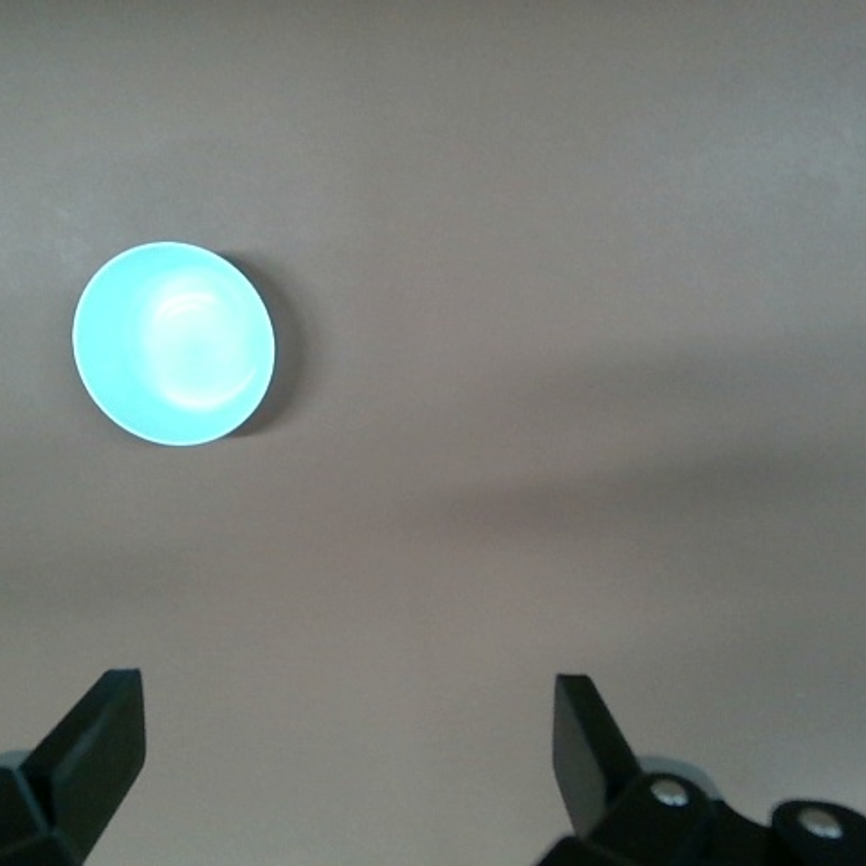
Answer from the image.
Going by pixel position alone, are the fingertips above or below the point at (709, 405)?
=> below
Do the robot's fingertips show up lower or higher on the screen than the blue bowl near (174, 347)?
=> lower
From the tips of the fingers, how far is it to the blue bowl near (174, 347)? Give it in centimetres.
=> 33.8 centimetres
